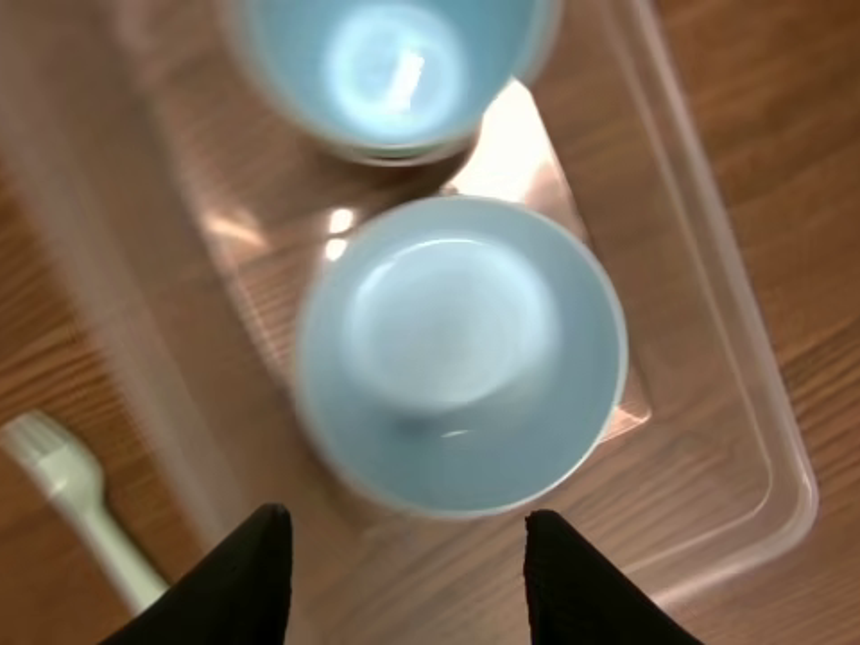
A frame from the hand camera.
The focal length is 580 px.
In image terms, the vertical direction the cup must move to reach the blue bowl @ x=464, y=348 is down.
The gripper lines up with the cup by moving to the left.
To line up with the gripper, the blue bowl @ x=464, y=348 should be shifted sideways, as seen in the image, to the left.
